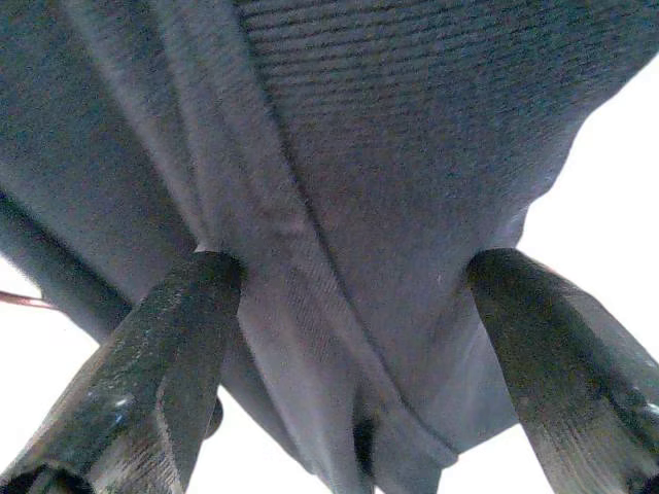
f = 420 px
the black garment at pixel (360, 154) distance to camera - 7.3 cm
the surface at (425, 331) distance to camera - 11.2 cm
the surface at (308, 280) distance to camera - 9.1 cm
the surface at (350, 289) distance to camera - 9.2 cm
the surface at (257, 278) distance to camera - 9.7 cm
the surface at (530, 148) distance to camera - 7.3 cm
